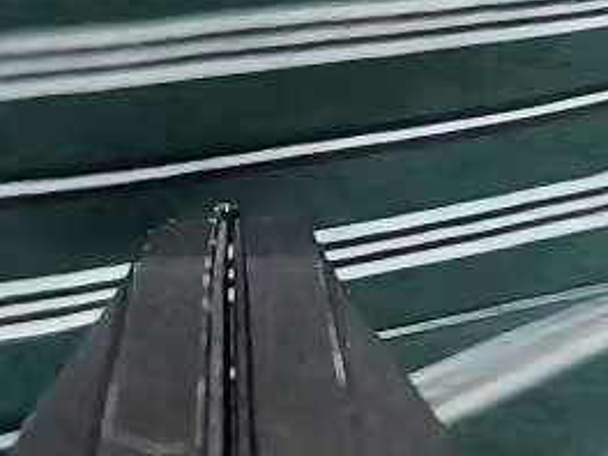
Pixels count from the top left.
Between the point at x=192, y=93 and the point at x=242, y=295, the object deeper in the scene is the point at x=192, y=93.
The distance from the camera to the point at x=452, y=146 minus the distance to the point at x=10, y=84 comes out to 26 mm.
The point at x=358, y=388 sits 64 mm from the camera.
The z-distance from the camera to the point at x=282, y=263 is 75 mm.
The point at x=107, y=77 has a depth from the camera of 135 mm.
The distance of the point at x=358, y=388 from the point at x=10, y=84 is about 99 mm.
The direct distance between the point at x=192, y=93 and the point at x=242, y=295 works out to 80 mm.
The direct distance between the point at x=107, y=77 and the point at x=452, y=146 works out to 75 mm.
